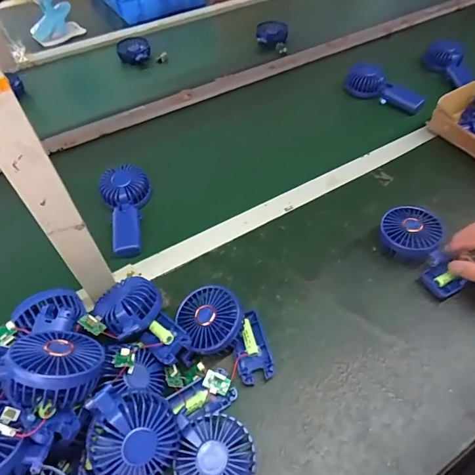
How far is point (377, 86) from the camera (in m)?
0.839
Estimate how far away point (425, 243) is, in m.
0.545
